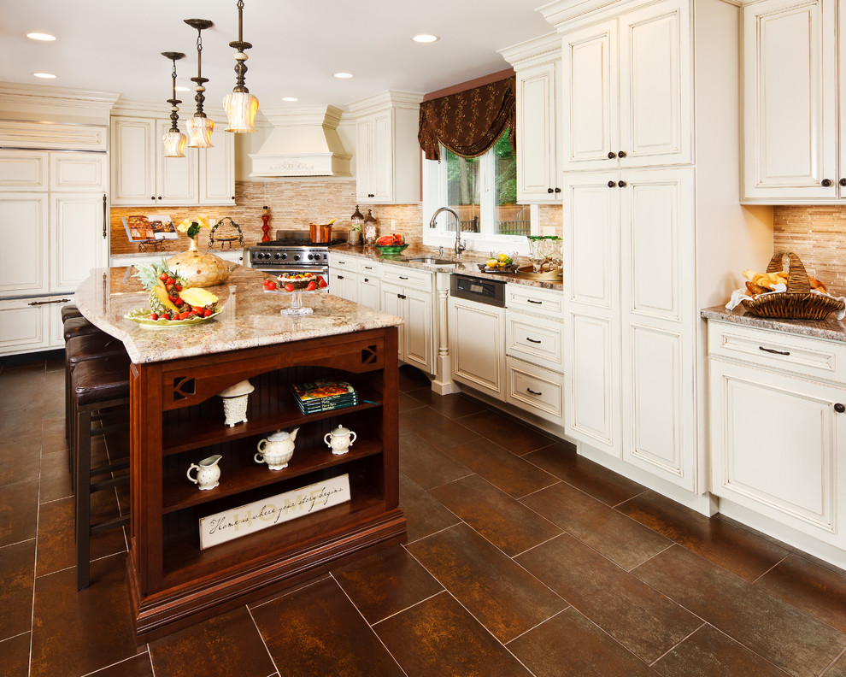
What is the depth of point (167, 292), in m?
2.266
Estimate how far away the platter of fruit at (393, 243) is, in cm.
523.0
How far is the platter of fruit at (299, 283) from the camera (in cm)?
288.1
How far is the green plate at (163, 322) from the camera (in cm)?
219.1
